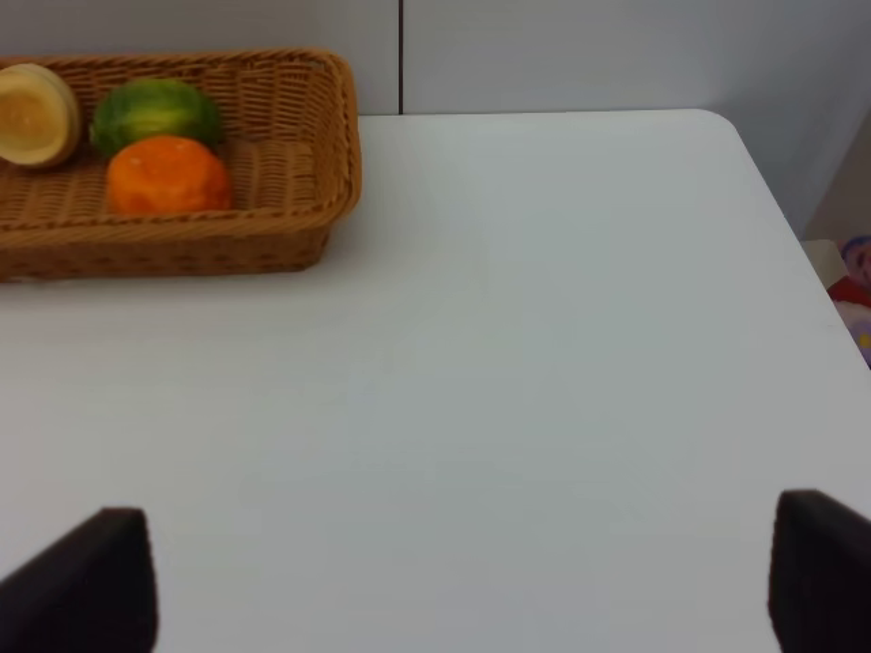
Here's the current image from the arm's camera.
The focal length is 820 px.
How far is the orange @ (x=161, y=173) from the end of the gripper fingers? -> about 439 mm
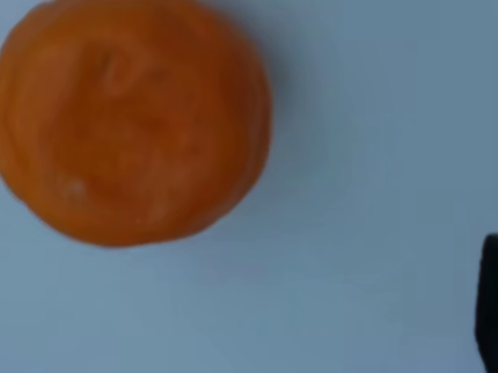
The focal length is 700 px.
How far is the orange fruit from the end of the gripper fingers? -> about 57 mm
